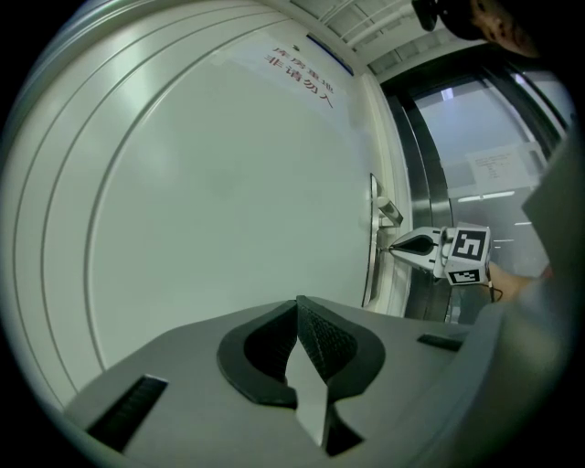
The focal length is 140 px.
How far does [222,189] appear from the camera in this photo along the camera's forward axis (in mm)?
130

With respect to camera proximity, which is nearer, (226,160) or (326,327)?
(326,327)

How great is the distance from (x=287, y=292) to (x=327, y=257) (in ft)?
0.279

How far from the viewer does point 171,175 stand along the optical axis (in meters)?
0.100

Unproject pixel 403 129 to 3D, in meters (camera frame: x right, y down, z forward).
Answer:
(0.666, -0.629, 0.588)

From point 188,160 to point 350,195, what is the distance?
26.5 cm

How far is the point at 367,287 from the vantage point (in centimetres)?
28.1

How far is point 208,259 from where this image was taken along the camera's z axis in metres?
0.120

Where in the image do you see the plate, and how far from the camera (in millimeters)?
(374, 239), 298 millimeters

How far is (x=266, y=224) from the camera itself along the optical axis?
0.157 meters

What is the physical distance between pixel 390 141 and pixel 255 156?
533mm

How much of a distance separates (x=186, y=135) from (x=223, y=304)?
0.599 feet

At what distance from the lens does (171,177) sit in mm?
100

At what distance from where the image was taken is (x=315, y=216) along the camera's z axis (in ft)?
0.662

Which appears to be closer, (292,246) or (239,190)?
(239,190)

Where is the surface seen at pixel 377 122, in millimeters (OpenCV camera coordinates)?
(333, -441, 418)

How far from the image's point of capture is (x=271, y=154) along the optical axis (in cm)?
16.3

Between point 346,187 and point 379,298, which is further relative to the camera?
point 379,298
